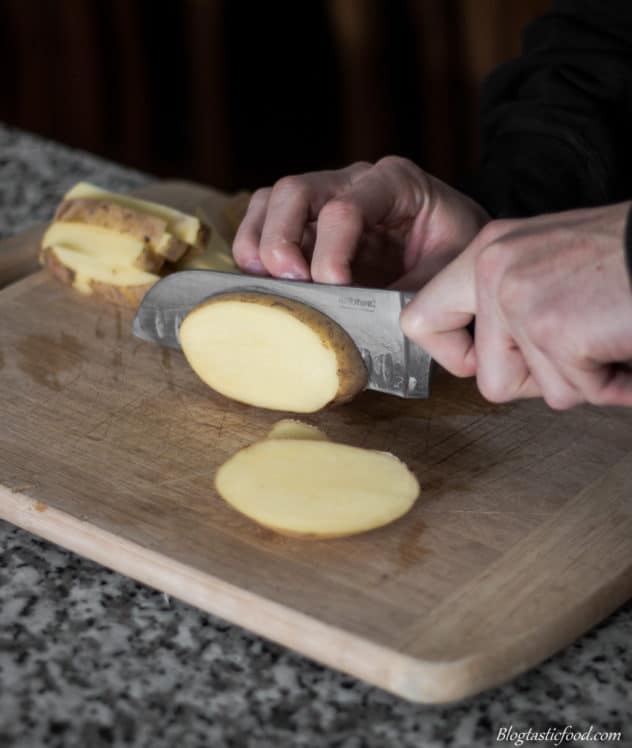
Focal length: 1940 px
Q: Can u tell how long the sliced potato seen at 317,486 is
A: 9.4 cm
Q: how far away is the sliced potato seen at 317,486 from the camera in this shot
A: 89.7 cm
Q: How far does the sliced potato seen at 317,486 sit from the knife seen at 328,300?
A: 11.3 cm
